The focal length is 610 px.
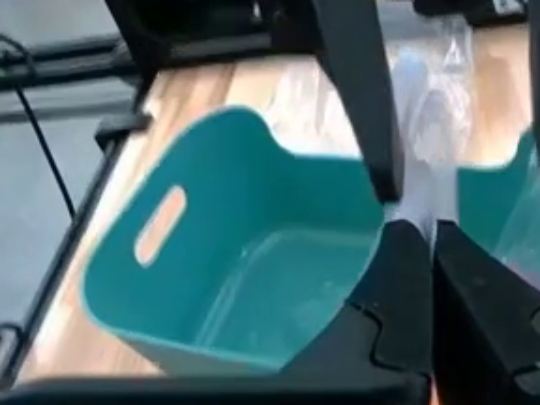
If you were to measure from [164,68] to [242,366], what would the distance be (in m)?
0.514

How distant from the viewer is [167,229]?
470mm

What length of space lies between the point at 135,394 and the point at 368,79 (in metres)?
0.083

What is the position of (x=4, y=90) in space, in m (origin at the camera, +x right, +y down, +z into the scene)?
(-0.333, -0.144, 0.822)

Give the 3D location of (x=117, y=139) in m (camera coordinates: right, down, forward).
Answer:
(-0.158, -0.068, 0.669)

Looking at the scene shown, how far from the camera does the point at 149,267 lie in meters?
0.407

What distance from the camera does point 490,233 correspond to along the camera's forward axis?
409 mm

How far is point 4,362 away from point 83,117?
5.817 ft

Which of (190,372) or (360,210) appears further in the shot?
(360,210)

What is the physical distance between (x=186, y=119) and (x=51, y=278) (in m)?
0.210

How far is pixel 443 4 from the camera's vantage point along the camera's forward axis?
0.160 metres

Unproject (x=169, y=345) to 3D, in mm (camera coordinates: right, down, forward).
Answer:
(-47, 69, 310)

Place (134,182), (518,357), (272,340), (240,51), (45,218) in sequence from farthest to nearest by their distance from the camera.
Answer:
(45,218) → (240,51) → (134,182) → (272,340) → (518,357)

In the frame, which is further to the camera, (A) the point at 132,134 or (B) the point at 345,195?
(A) the point at 132,134

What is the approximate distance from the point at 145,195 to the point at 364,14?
1.031ft

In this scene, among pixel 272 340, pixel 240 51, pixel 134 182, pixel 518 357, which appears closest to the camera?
pixel 518 357

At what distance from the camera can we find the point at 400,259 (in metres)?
0.085

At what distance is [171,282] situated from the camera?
1.392 ft

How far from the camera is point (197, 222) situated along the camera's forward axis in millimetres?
445

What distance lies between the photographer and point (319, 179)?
0.454 meters

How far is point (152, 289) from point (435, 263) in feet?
1.117

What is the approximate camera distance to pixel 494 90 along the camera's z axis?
1.837 feet

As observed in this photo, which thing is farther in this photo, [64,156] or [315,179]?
[64,156]
